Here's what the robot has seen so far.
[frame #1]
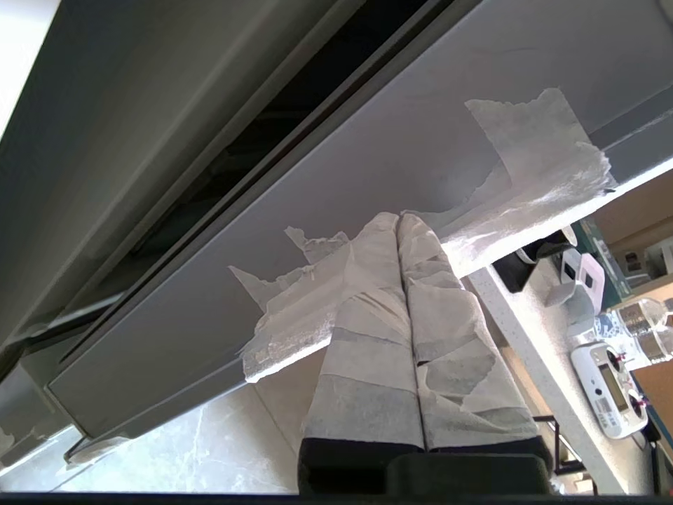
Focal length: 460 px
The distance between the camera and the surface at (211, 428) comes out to 115.3 cm.
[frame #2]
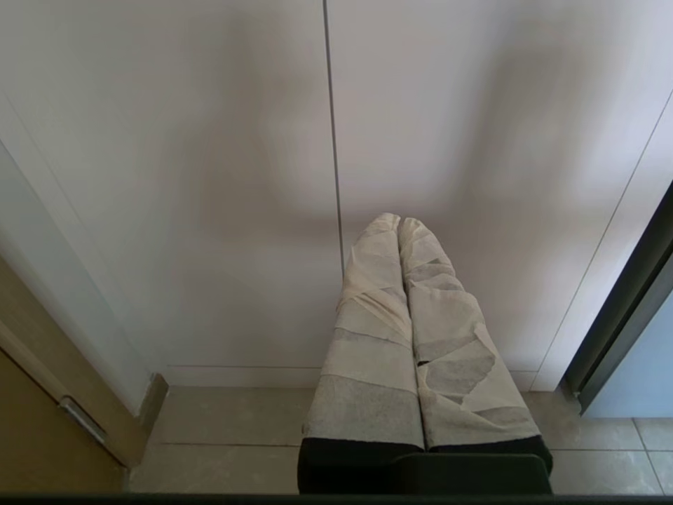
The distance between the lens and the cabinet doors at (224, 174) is 68.2 cm.
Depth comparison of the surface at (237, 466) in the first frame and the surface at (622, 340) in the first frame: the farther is the surface at (237, 466) in the first frame.
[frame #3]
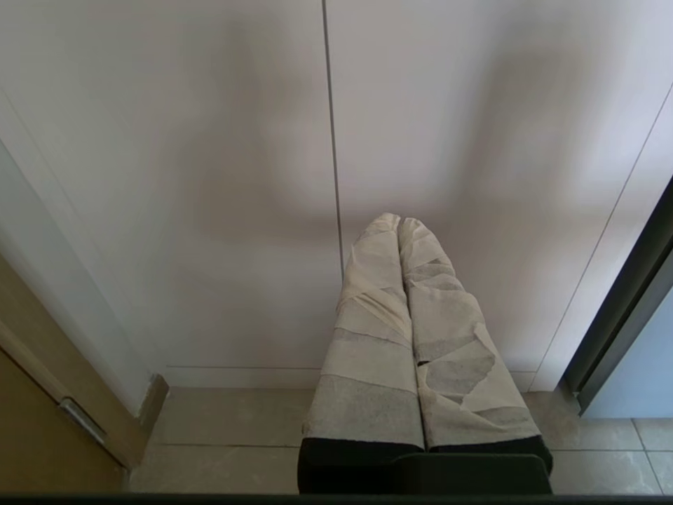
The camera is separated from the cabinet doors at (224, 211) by 73.2 cm.
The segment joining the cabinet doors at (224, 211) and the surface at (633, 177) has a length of 63.2 cm.
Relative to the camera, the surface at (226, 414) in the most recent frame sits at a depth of 106.4 cm.
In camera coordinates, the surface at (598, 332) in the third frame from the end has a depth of 81.3 cm.
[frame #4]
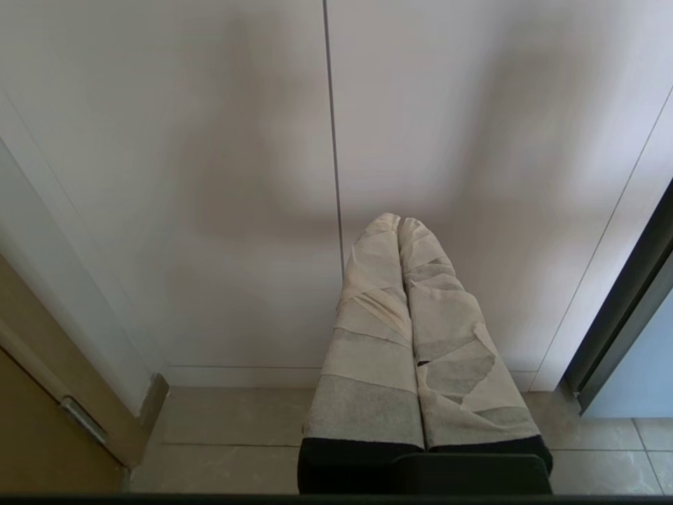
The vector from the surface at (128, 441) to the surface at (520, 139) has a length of 88.6 cm.
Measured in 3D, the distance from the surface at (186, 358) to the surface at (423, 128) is 73.2 cm.
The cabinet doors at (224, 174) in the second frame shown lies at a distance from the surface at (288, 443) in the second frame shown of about 64.1 cm.
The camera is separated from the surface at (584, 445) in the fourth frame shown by 101.4 cm.
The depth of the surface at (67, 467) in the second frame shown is 72.2 cm.
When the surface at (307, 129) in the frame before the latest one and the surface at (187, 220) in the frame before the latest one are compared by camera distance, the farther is the surface at (187, 220) in the frame before the latest one.
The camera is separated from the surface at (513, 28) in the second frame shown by 52.6 cm.
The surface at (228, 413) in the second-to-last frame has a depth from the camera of 106.7 cm.
